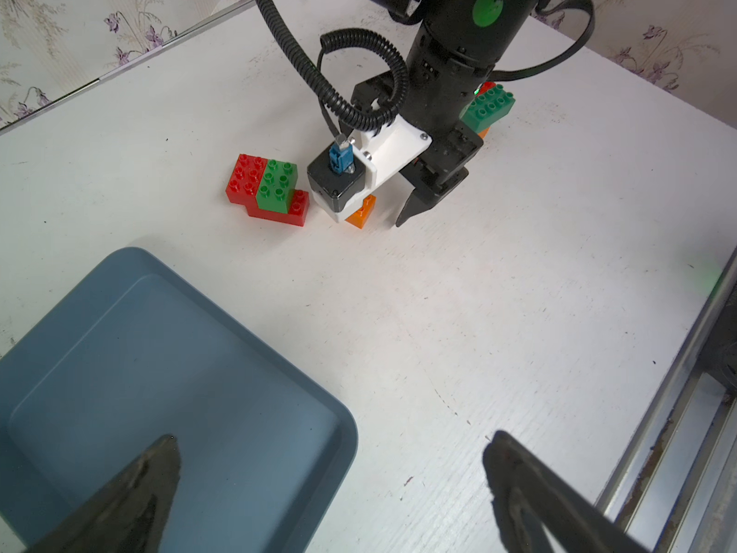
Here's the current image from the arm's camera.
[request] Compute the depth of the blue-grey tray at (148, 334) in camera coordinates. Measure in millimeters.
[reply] 275
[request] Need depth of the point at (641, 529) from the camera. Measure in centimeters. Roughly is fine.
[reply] 28
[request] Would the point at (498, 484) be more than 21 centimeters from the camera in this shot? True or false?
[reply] false
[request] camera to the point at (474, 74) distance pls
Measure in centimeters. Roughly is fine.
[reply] 21
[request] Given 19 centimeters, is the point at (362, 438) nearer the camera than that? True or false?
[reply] false
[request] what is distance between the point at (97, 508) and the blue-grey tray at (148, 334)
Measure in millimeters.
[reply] 264
